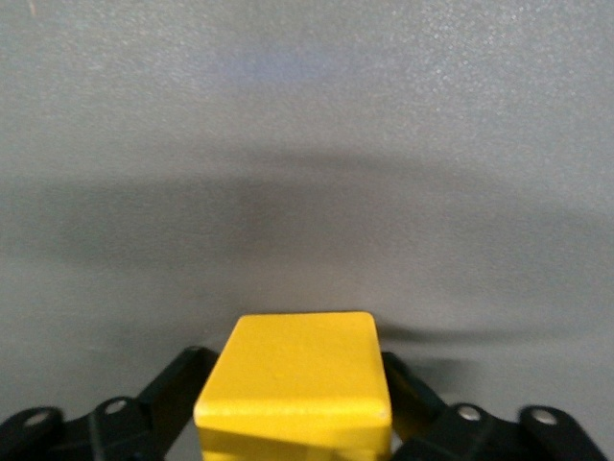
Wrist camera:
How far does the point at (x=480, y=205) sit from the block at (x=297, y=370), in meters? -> ~0.081 m
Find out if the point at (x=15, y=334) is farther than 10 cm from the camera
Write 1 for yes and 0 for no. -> 1
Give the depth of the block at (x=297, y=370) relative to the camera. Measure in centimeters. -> ~10.6 cm
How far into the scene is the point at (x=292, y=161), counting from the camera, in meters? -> ~0.125 m
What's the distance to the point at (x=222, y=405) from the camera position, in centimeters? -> ~9.5 cm
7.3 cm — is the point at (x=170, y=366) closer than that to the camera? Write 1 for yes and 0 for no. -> 0
